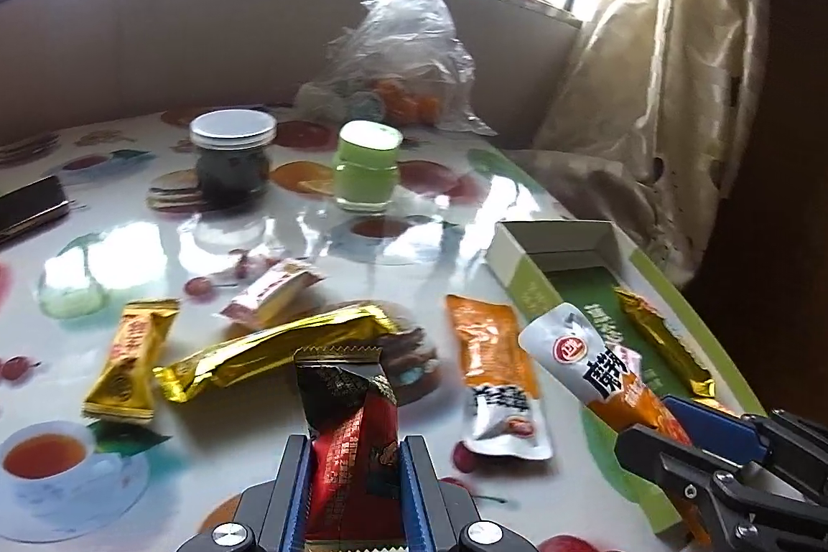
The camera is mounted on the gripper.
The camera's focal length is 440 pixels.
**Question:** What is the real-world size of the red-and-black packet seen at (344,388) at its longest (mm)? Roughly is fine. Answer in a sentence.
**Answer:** Judging from the image, the red-and-black packet seen at (344,388) is about 55mm long.

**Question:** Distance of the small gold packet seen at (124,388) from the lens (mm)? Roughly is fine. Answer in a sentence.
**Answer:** The camera's distance to the small gold packet seen at (124,388) comes out to 201mm.

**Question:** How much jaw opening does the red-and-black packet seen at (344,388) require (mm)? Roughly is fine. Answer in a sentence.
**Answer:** Side to side, the width of the red-and-black packet seen at (344,388) is about 22mm.

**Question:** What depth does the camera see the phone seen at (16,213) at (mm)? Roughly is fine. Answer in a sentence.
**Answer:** In camera coordinates, the phone seen at (16,213) has a depth of 287mm.

